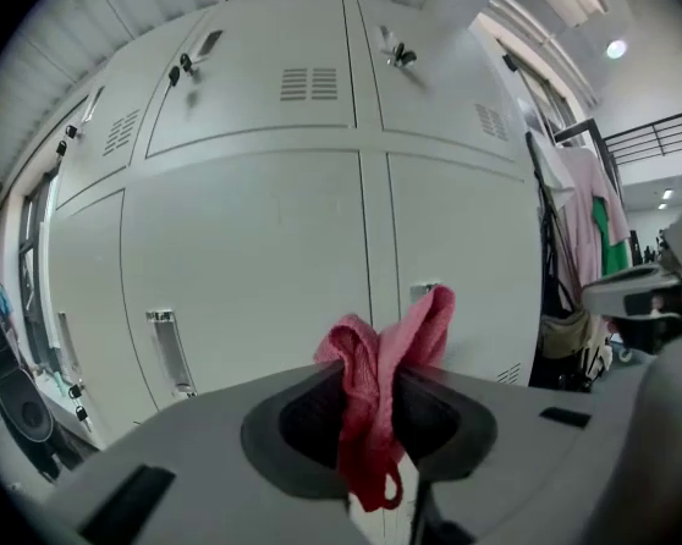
The depth at pixel <489, 226> is twenty centimetres.
From the lens, the red cloth located at <383, 352> is about ten centimetres away.
Measured in 3D, the distance from the red cloth located at <383, 352> to pixel <345, 430> is six centimetres.
A straight line from pixel <489, 226> to pixel <392, 133> would be seventeen centimetres long.
In the real scene, pixel <526, 312> and pixel <325, 318> are separated by thirty-three centimetres, point to point.
The nearer to the camera, of pixel <366, 285> and pixel <345, 430>, is pixel <345, 430>.
Pixel <325, 318> lies at roughly eighteen centimetres from the camera.
Of pixel <392, 133> and pixel <526, 312>, nearest the camera position is pixel <392, 133>.
